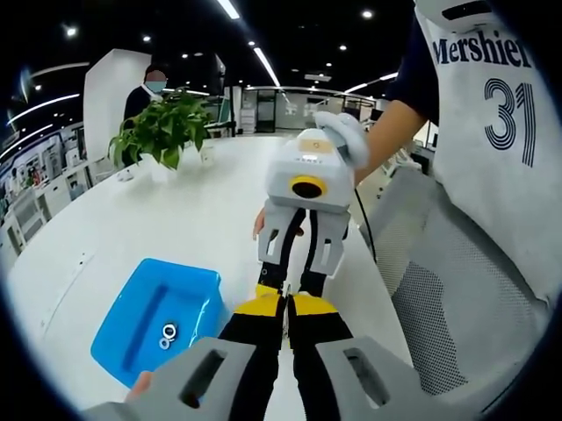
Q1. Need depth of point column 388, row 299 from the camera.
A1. It's about 214 millimeters away.

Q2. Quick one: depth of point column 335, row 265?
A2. 160 millimeters.

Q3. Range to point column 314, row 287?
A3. It's 159 millimeters away.

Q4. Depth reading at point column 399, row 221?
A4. Roughly 295 millimeters from the viewpoint.

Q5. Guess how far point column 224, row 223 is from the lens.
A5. Its depth is about 380 millimeters.

